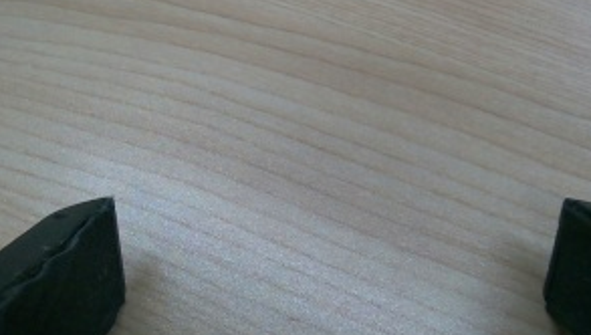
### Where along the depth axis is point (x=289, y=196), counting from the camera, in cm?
10.8cm

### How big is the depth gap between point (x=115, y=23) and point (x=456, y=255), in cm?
3.4cm

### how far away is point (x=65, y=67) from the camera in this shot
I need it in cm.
12.8cm

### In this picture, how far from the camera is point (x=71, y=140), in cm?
11.6cm

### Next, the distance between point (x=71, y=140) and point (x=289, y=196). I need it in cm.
6.0cm

